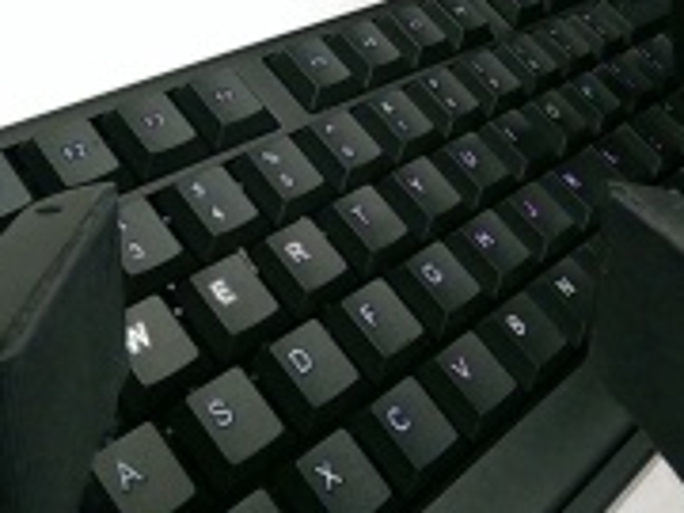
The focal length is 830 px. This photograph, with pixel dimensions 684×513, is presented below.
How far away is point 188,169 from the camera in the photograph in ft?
0.553

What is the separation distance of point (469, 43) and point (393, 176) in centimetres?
6.4

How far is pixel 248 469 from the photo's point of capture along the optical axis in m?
0.140

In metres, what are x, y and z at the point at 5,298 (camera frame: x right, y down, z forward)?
(-0.030, 0.004, 0.073)

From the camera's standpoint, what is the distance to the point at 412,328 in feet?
0.543

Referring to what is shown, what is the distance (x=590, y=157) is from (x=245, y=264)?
0.104 metres

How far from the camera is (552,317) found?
0.184 meters

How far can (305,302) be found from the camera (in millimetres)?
162

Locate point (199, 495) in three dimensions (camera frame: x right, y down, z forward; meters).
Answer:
(-0.023, 0.038, 0.134)

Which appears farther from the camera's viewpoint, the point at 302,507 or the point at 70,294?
the point at 302,507

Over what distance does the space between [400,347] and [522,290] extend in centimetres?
3.6

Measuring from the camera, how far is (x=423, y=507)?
0.149 metres

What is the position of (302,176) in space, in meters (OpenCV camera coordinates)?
(-0.009, -0.017, 0.176)

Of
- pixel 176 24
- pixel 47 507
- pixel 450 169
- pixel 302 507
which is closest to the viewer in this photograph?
pixel 47 507

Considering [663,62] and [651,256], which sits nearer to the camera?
[651,256]

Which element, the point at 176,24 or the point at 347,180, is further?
the point at 176,24

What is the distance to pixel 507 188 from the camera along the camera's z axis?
204 mm

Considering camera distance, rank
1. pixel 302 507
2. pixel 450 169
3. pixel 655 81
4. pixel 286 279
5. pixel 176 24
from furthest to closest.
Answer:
pixel 655 81 > pixel 176 24 > pixel 450 169 > pixel 286 279 > pixel 302 507

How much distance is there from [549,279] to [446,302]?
30 millimetres

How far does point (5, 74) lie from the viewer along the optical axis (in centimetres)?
19.0

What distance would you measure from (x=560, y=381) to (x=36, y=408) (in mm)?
130

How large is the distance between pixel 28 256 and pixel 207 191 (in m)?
0.086

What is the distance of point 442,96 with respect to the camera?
8.18 inches
